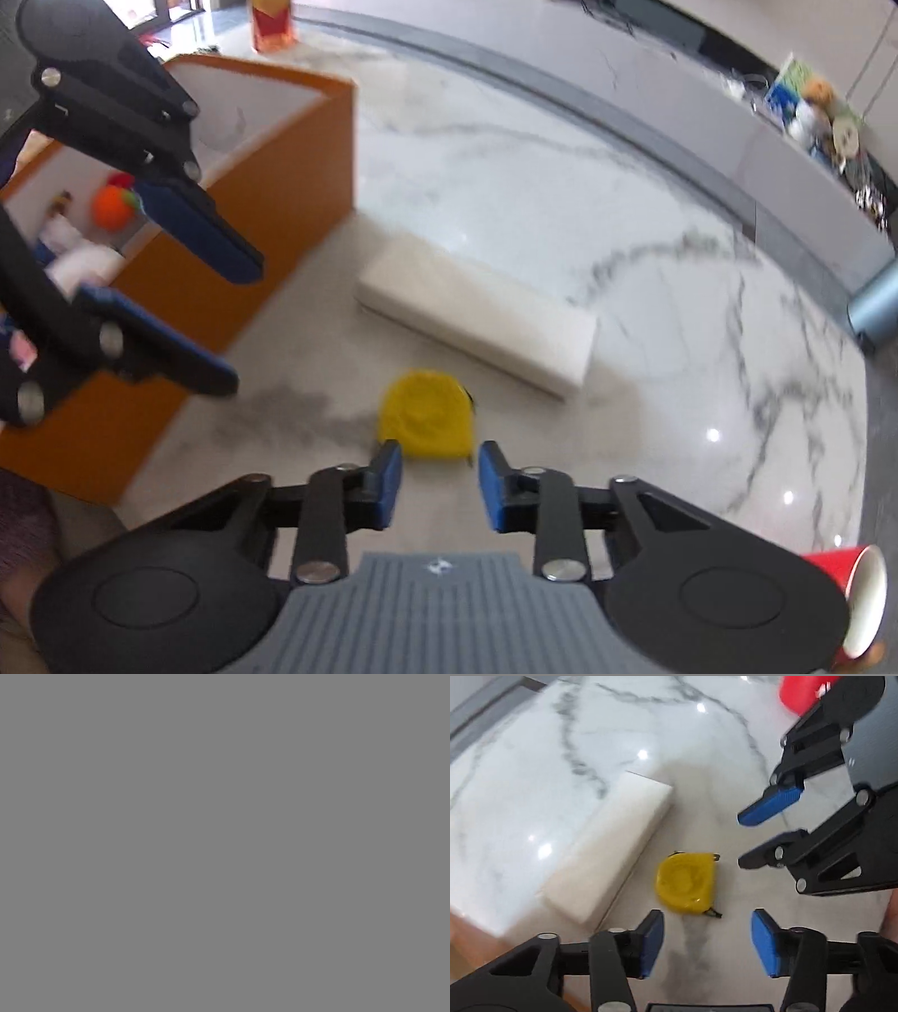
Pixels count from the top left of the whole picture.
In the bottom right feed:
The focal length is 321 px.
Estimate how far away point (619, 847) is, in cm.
23.5
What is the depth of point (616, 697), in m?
0.38
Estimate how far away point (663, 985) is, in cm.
20.8
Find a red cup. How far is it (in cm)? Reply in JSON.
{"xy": [811, 676], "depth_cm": 33.4}
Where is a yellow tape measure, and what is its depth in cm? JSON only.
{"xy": [685, 882], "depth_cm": 23.7}
